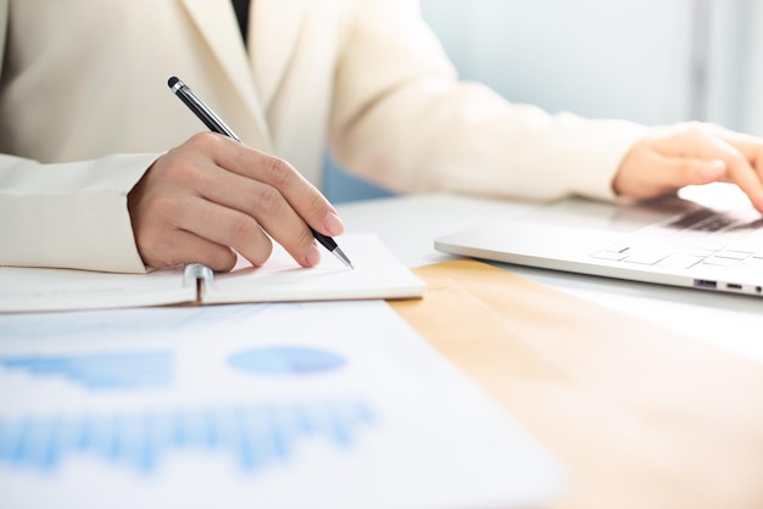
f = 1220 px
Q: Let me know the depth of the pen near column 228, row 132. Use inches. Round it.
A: 25
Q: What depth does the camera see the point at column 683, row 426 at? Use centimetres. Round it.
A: 43
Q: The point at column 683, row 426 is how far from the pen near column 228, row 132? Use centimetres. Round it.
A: 29
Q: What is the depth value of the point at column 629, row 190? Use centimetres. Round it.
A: 78
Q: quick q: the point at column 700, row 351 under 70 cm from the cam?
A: yes
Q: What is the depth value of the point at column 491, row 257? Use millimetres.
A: 626
